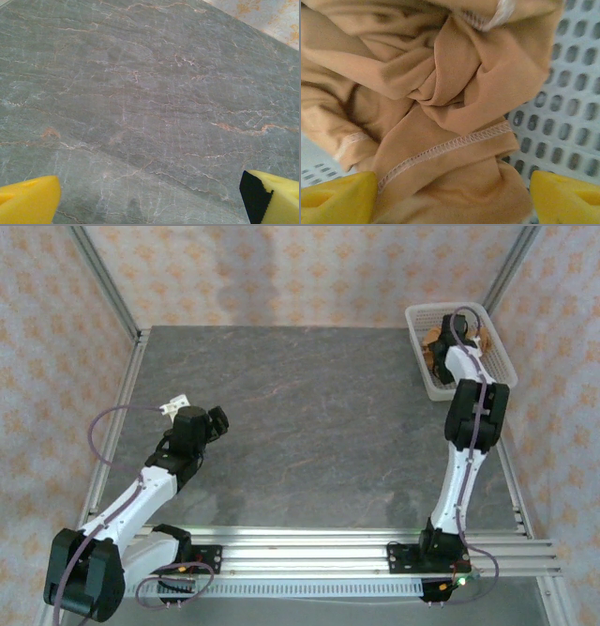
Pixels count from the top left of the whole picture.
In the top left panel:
depth from camera for the point at (242,22)
I need it in mm. Leave out the unit. Answer: 435
depth from camera for the point at (102,51)
I need it in mm. Leave out the unit. Answer: 283
depth from camera for the table @ (149,93)
I need it in mm. Leave out the unit. Answer: 271
depth from camera for the point at (155,32)
I need it in mm. Leave out the unit. Answer: 337
depth from camera for the point at (27,76)
I need it in mm. Leave out the unit. Answer: 234
depth from camera for the point at (235,60)
I need it in mm. Leave out the unit. Answer: 362
camera to the point at (223,18) distance pls
I need it in mm. Leave out the unit. Answer: 422
How far away does the point at (163,82) sit from the point where this was shot (mm)? Leave out the unit. Answer: 287
